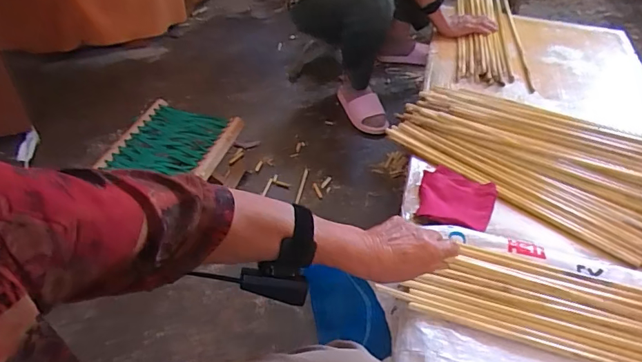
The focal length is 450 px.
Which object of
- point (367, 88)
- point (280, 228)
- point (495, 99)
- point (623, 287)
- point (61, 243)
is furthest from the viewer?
point (367, 88)

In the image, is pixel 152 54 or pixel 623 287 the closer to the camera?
pixel 623 287

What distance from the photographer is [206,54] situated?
59.82 inches

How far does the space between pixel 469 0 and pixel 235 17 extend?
88.4 centimetres

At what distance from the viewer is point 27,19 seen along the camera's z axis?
1.323 meters

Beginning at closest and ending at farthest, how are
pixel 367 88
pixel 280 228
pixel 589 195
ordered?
pixel 280 228
pixel 589 195
pixel 367 88

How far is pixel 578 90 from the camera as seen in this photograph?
1.057 m

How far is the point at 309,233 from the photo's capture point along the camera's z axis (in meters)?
0.440

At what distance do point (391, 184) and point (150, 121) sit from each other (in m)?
0.597

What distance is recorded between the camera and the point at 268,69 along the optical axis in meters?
1.480

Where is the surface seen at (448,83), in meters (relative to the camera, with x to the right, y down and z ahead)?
(0.300, -0.230, 1.067)

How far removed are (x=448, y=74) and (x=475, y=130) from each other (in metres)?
0.269

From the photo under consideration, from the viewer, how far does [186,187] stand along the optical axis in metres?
0.364

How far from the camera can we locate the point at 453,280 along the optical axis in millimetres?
591

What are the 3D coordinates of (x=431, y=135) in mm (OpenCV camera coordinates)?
(218, -90, 892)

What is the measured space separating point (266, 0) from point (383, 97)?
0.778 m

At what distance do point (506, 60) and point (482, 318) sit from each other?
768mm

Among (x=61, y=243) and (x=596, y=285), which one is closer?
(x=61, y=243)

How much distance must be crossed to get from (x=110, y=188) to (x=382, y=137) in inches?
40.79

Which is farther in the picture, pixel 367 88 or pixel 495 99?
pixel 367 88

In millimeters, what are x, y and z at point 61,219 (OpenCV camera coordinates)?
(-146, 22, 256)

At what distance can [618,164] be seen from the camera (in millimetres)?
838

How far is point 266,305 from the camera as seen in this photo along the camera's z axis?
33.69 inches
